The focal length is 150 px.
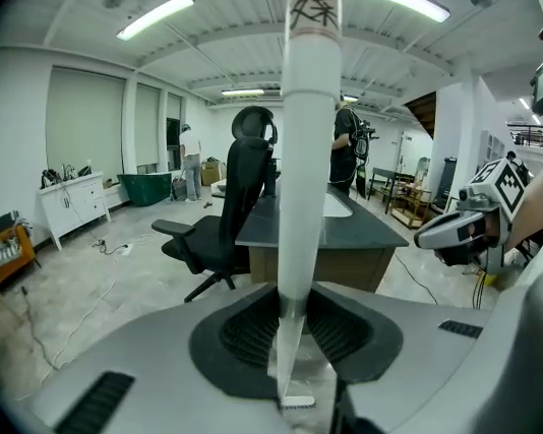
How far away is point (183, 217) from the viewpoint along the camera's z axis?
2295 mm

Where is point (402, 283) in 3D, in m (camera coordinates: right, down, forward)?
(1.136, 0.615, 1.027)

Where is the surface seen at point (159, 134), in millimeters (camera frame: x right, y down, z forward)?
(-2864, -1989, 3153)

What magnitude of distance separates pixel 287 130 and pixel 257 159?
0.613 meters

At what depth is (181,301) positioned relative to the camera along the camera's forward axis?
3.189 feet

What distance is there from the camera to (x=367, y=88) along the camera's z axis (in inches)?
97.56

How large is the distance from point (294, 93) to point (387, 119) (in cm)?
583.8

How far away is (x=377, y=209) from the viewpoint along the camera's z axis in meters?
2.766

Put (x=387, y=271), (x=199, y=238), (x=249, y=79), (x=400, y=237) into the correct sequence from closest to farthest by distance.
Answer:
(x=400, y=237) < (x=199, y=238) < (x=387, y=271) < (x=249, y=79)

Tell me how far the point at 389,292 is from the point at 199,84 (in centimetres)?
550.0

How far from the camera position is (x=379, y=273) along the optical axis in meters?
0.449

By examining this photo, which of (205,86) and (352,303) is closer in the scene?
(352,303)

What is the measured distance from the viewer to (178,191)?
3024 millimetres

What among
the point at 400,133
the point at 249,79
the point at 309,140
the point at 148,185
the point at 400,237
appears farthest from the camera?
the point at 400,133

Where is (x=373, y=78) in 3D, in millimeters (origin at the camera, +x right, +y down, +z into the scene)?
(2071, -2927, 2073)

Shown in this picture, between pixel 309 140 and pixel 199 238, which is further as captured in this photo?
pixel 199 238

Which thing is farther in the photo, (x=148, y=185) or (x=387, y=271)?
(x=148, y=185)

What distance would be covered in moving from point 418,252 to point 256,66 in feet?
14.960

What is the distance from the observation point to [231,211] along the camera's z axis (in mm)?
651

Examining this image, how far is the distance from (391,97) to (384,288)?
4.259m

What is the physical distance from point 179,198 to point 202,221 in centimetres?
245.6

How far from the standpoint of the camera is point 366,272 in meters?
0.450

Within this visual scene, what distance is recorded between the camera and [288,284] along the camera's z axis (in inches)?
3.68
